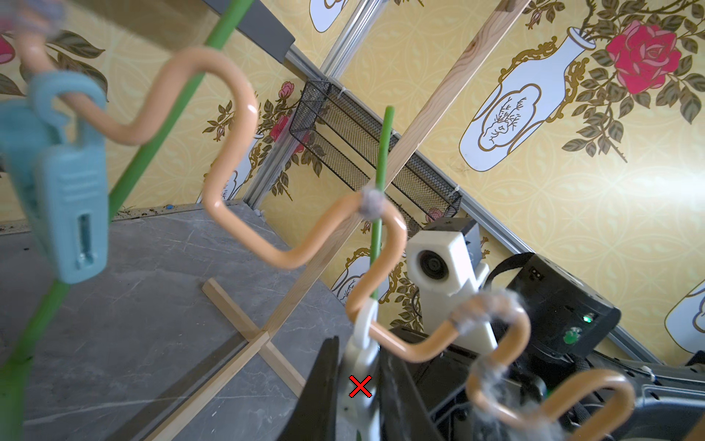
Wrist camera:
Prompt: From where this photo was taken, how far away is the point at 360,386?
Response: 78 millimeters

